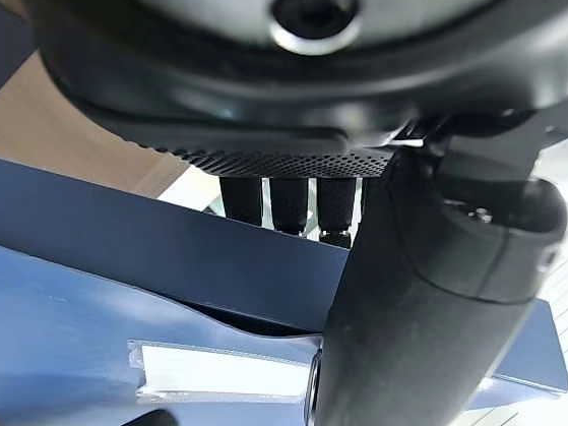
- What's the depth of point (412, 232) in this frame? (in cm)
- 5.9 cm from the camera.
- How far apart are point (373, 234) and point (525, 146) in real space, point to point? (in cm)
- 3.3 cm or so.
- Which sits in front relative to the camera, point (54, 299) or point (462, 318)?
- Pretty sure it's point (462, 318).
- Depth reading at point (525, 146)? (in cm)
- I'd estimate 5.2 cm.
- Give me the range from the camera to point (504, 165). (in cm)
- It's roughly 5.3 cm from the lens.
